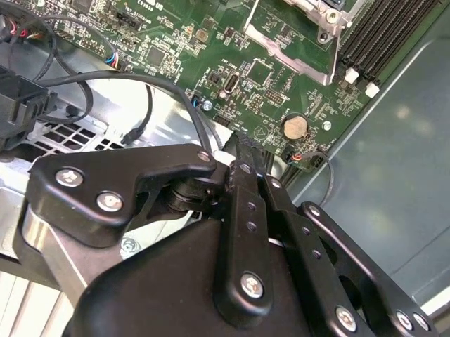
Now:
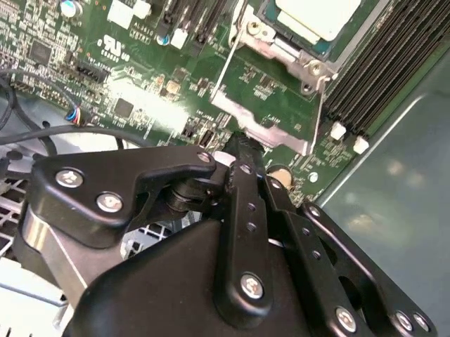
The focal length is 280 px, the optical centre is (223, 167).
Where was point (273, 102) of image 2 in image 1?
[292, 51]
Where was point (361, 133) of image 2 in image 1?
[372, 78]
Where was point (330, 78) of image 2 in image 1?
[344, 26]
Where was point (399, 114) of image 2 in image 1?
[407, 62]
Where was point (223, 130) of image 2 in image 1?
[246, 78]
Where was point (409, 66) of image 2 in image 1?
[417, 15]
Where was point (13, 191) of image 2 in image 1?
[53, 133]
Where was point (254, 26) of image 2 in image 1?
out of view
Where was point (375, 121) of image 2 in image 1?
[385, 70]
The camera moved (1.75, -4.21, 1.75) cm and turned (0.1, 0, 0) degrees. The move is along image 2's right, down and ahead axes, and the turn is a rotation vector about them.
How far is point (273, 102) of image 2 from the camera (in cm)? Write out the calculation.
In image 1: (292, 51)
Lens distortion: small
Without the rotation = (292, 51) rotated by (-0.1, 0, 0) degrees = (292, 52)
Shift in y = 52 − 102 = -50 px
Pixels from centre = 52 − 167 = -115 px
Depth = (focal length × move down − pixels from centre × move ahead) / shift = (280 × (-4.21) − (-115) × 1.75) / (-50) = (-1178.8 − (-201.25)) / (-50) = -977.55 / (-50) = 19.6 cm
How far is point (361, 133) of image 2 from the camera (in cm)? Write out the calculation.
In image 1: (372, 78)
Lens distortion: small
Without the rotation = (372, 78) rotated by (-0.1, 0, 0) degrees = (372, 79)
Shift in y = 79 − 133 = -54 px
Pixels from centre = 79 − 167 = -88 px
Depth = (focal length × move down − pixels from centre × move ahead) / shift = (280 × (-4.21) − (-88) × 1.75) / (-54) = (-1178.8 − (-154)) / (-54) = -1024.8 / (-54) = 19.0 cm
